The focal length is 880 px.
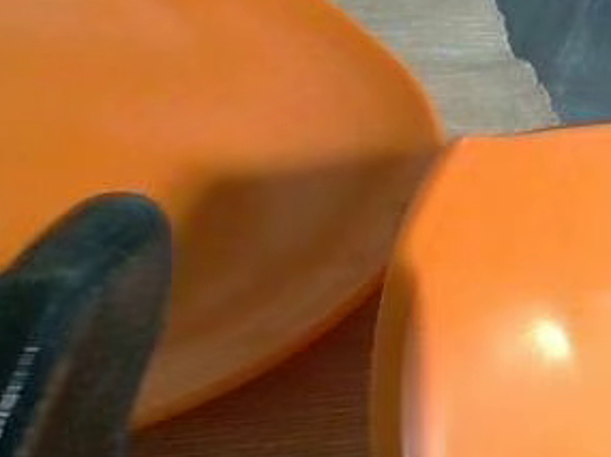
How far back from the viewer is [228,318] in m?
0.198

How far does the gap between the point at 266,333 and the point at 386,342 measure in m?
0.055

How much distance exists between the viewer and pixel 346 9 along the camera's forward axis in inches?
11.92

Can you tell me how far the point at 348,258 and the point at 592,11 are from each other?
0.303 meters

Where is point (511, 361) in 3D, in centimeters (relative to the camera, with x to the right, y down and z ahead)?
(4.2, 2.7, 17.8)

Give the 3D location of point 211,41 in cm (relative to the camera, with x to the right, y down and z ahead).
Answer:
(-2.9, -5.8, 27.0)

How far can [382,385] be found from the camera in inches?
5.48

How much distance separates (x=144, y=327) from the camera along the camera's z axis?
94 mm

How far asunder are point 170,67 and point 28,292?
192 millimetres

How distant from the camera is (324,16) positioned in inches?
11.07

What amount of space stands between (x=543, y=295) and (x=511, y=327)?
0.036 ft

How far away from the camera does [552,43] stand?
459mm

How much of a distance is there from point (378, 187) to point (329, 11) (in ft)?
0.256

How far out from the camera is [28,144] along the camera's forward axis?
22.7 centimetres

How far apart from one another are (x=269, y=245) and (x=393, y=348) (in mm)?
79

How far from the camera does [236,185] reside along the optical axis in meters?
0.230

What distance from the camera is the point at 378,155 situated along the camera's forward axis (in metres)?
0.243

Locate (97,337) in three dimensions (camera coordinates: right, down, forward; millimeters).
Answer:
(-18, 10, 77)

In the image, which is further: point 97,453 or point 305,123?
point 305,123
